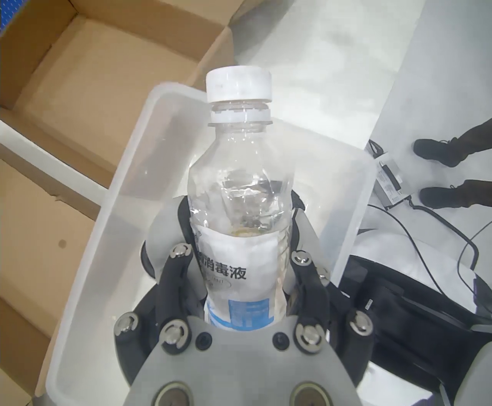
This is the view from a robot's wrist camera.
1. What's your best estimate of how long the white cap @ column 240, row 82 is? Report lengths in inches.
About 1.3 in, I think.
